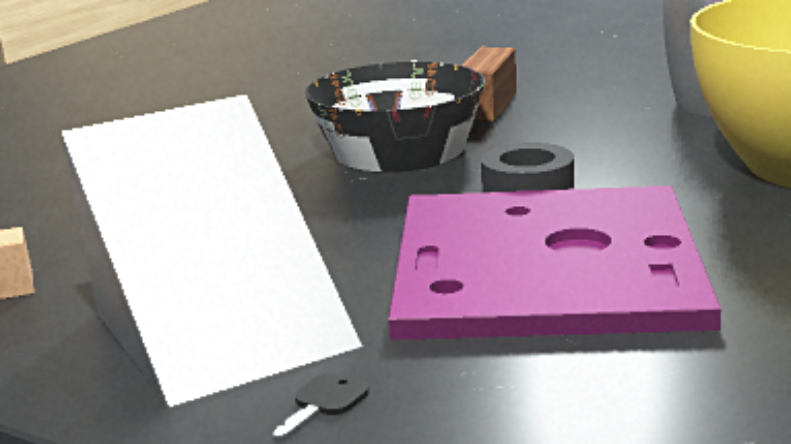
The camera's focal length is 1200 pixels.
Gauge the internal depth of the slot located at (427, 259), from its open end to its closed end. around 0.3 cm
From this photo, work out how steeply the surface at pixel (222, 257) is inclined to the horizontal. around 41°
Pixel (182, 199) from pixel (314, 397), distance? around 11.9 cm
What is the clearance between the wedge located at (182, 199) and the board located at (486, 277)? around 1.3 cm
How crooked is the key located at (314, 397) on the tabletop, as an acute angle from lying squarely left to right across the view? around 57°
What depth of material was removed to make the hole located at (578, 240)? around 0.6 cm
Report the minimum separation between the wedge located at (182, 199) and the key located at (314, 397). around 1.8 cm
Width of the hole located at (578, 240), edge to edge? around 3.3 cm
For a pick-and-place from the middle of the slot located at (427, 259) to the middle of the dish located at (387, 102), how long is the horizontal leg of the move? around 20.3 cm
